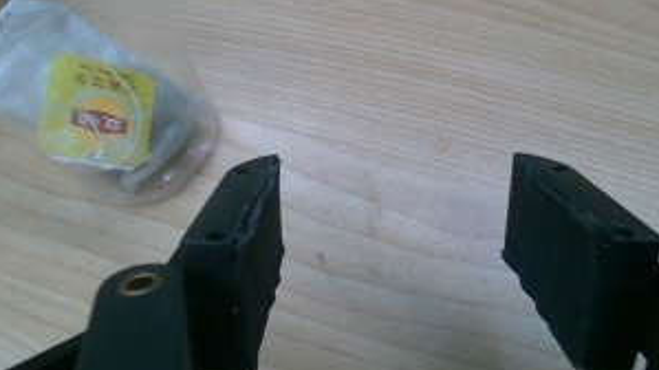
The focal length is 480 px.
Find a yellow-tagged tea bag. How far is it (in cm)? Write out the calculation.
Position in the image: (95, 115)
Edges: (89, 164), (109, 64)
Apparent span = √((109 − 89)² + (164 − 64)²) = 102 px
Physical span ≈ 3.1 cm
Depth = focal length × physical span ÷ apparent span = 480 × 3.1 ÷ 102 = 14.6 cm
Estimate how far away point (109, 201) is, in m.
0.157
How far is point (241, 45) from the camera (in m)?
0.192
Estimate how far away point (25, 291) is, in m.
0.143
